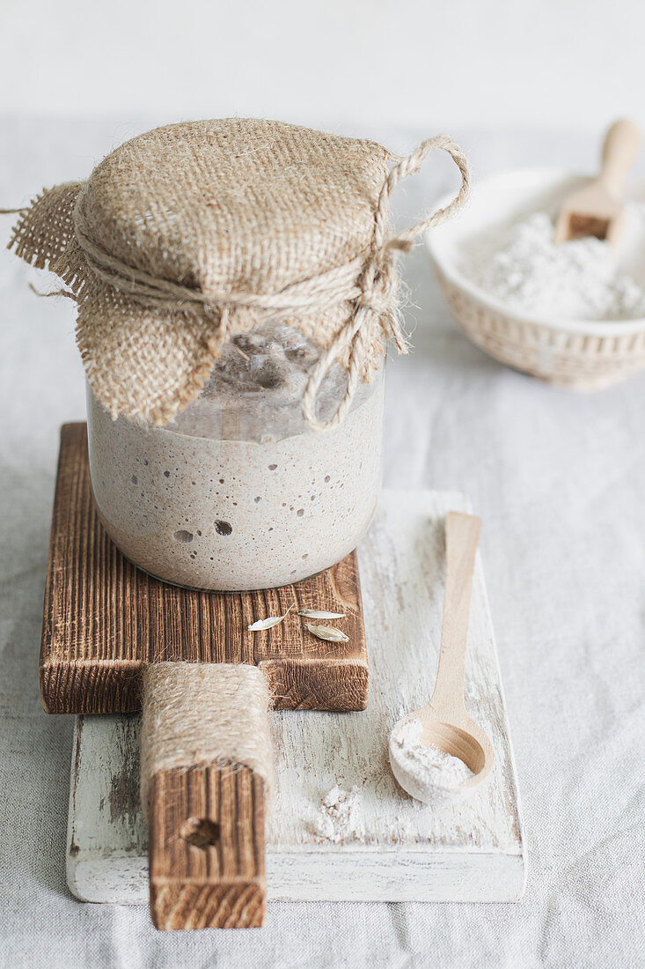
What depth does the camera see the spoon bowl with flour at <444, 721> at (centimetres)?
52.0 centimetres

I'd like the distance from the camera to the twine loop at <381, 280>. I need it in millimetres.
469 millimetres

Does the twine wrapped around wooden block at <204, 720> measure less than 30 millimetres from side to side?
no

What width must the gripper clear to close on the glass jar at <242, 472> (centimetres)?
10.1 centimetres

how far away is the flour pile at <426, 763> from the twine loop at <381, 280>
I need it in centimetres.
16.6 centimetres

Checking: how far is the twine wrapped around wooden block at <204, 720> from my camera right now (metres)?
0.487 metres

